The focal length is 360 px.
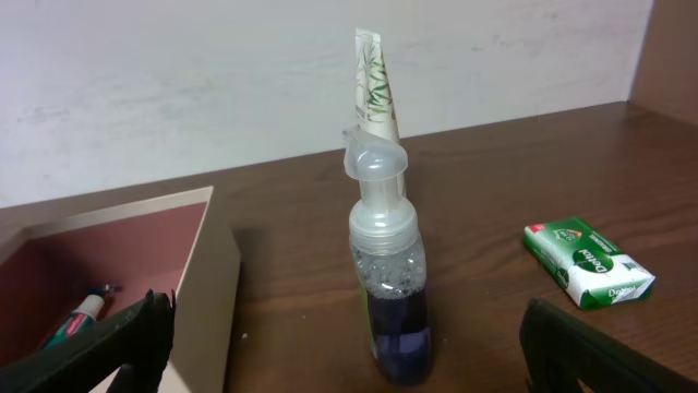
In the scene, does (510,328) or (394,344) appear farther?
(510,328)

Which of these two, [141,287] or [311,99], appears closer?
[141,287]

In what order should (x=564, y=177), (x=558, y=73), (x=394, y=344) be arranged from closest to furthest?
(x=394, y=344) < (x=564, y=177) < (x=558, y=73)

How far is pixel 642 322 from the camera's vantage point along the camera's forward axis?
0.870ft

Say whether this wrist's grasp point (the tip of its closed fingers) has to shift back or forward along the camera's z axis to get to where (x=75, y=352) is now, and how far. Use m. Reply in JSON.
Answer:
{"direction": "back", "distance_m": 0.031}

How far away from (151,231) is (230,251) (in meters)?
0.080

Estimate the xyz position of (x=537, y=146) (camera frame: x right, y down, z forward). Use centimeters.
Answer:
(29.0, -7.3, 53.3)

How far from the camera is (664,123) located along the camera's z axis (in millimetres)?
537

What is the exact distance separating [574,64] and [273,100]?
1.621 feet

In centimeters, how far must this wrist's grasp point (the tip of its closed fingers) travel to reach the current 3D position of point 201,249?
20.1

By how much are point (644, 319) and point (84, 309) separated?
474mm

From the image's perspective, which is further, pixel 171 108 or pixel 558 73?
pixel 558 73

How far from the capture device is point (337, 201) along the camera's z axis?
474 millimetres

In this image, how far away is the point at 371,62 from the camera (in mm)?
273

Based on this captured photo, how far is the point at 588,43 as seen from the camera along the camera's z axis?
560 mm

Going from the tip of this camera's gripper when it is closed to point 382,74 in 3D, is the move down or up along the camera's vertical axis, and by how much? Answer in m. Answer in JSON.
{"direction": "up", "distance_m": 0.130}

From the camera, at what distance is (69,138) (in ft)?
1.801

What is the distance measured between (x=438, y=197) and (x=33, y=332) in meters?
0.433

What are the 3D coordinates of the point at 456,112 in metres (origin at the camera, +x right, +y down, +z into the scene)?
(0.187, -0.139, 0.598)

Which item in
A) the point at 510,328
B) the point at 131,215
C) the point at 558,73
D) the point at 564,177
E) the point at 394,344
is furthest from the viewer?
the point at 558,73

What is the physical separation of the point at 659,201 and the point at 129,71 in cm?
69.3

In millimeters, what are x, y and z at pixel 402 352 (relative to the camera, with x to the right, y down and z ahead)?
(37, 101, 227)

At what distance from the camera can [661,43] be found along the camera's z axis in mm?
543

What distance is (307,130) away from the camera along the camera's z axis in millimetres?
580

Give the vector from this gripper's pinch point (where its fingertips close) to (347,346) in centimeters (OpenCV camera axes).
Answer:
(0.1, 8.7, 18.9)

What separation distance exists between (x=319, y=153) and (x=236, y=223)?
206 millimetres

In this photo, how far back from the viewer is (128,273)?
0.369m
